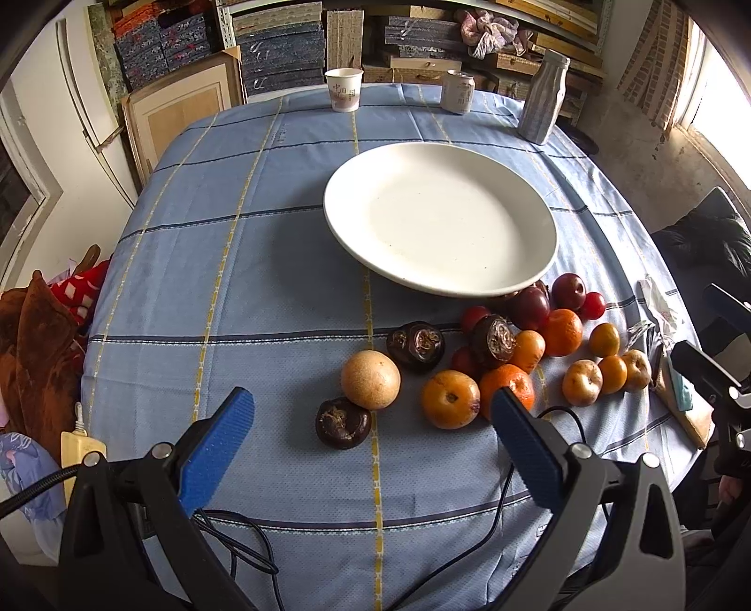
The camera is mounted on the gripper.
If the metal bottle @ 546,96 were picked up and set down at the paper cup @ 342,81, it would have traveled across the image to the left.
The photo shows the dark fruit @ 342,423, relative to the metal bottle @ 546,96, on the left.
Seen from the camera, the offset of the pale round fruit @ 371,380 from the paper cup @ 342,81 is 5.2 cm right, 46.3 cm down and 20.7 cm back.
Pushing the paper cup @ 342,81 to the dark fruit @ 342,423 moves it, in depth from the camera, closer
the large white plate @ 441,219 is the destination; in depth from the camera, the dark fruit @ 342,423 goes farther
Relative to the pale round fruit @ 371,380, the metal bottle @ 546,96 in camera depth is farther.
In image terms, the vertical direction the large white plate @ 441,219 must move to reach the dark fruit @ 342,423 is down.
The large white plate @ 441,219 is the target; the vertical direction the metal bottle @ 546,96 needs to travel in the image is down.
